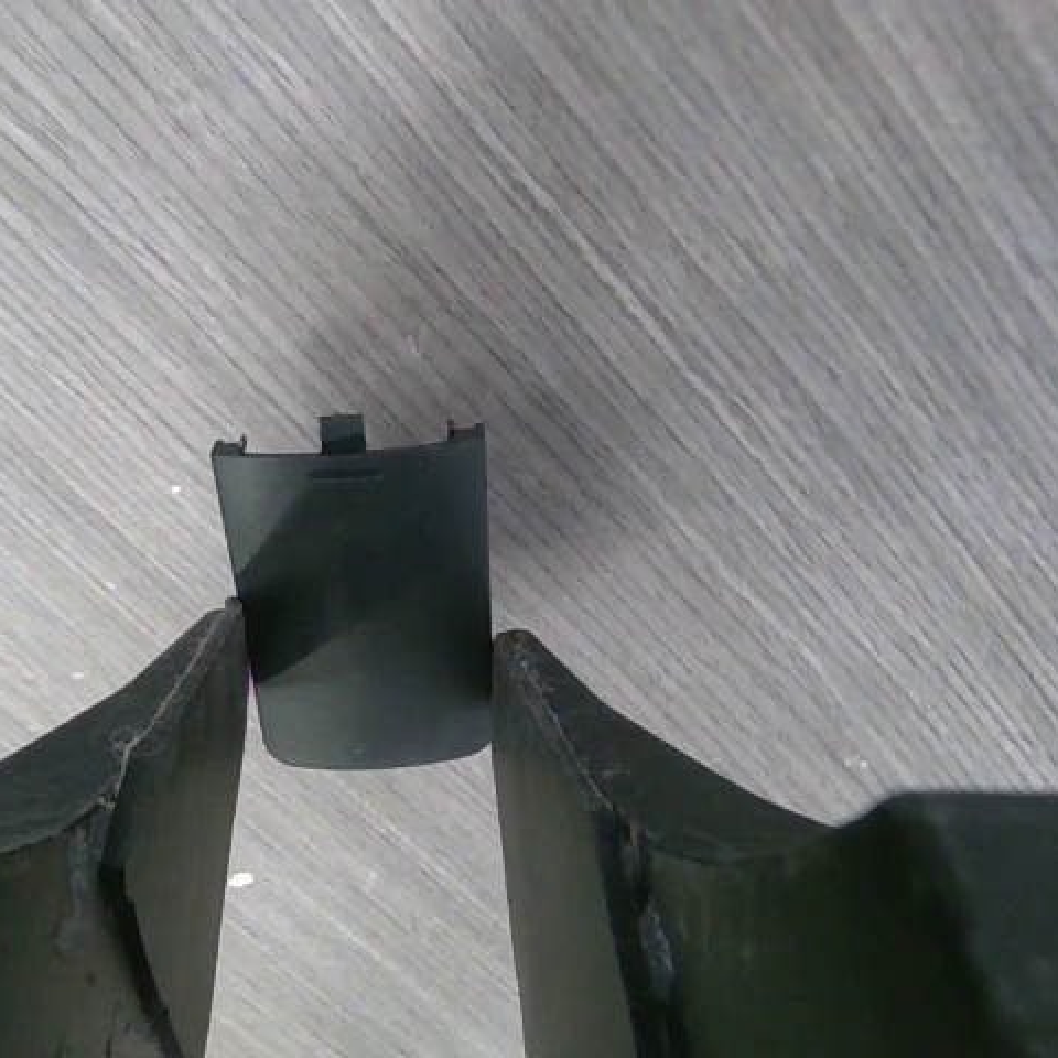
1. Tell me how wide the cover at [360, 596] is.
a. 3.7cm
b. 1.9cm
a
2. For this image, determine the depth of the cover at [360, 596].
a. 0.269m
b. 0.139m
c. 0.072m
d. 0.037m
b
